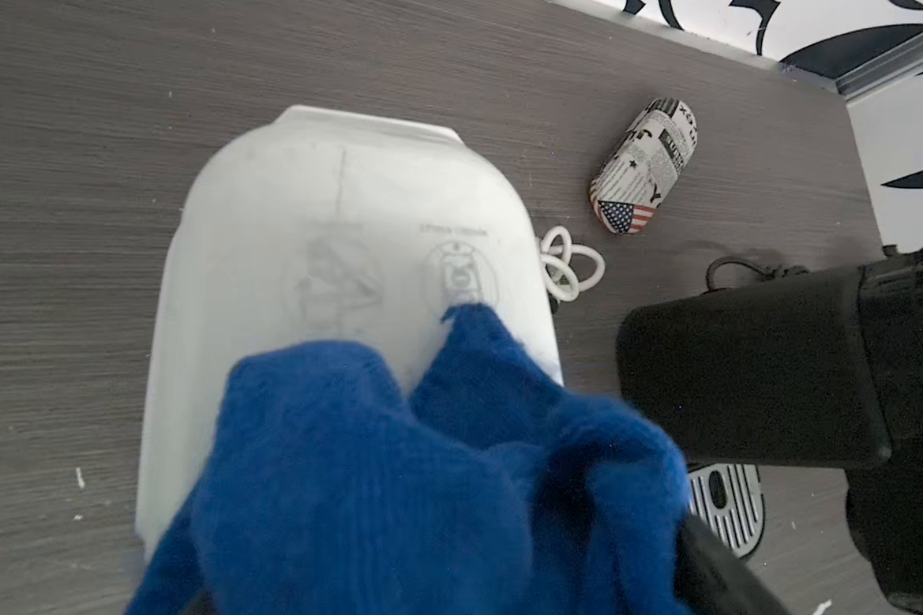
How far forward along the gripper's pointing direction does the black coffee machine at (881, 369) sit relative to the gripper's fingertips, in cm? Answer in JSON.
Answer:
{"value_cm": 16.7}
State the lateral offset of the black coffee machine with respect to the gripper tips. I need it in cm. Answer in JSON. Positive means right.
Answer:
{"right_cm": 22.2}
